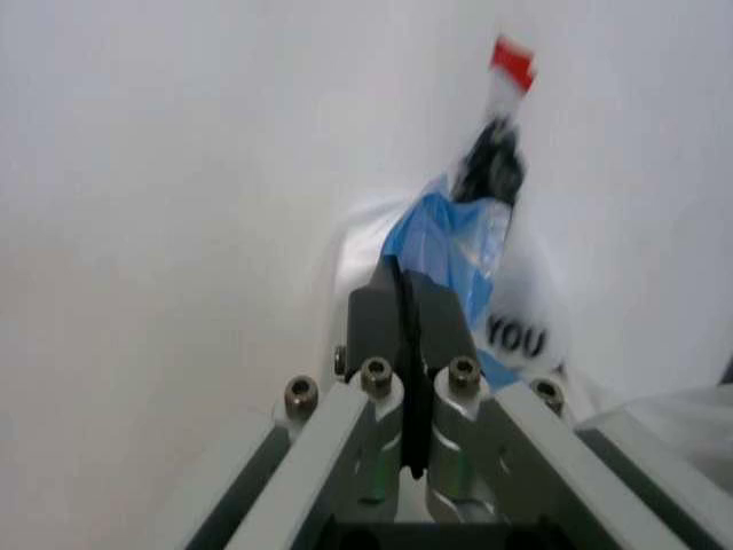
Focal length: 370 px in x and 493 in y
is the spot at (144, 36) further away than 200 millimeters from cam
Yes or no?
Yes.
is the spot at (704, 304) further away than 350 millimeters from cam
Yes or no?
Yes.
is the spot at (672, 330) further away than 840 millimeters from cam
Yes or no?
No.
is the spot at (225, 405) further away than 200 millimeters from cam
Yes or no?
Yes.
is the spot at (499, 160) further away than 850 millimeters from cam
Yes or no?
No.
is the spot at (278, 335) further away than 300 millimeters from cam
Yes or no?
Yes.
